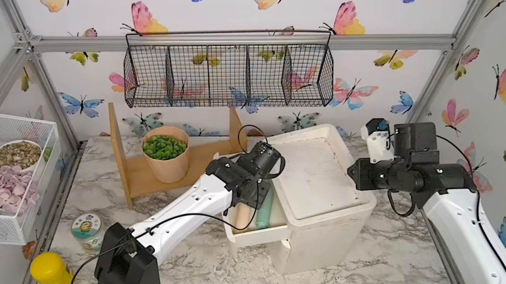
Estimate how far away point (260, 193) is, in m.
0.781
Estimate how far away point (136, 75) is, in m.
1.011
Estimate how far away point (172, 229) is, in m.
0.524
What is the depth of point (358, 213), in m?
0.735
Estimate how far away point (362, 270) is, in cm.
93.7
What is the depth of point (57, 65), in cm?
103.0
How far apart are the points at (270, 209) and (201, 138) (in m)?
0.509
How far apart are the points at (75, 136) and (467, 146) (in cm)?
122.8
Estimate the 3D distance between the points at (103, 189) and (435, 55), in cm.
108.2
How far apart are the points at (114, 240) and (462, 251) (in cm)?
49.5
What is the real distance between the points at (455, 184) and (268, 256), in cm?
52.8
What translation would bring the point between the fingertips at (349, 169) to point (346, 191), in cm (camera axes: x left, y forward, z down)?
1.4, -1.5, 5.0
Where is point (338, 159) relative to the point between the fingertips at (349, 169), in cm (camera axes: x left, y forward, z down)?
1.0, 4.8, -2.8
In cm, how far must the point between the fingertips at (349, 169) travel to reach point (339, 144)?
7.8
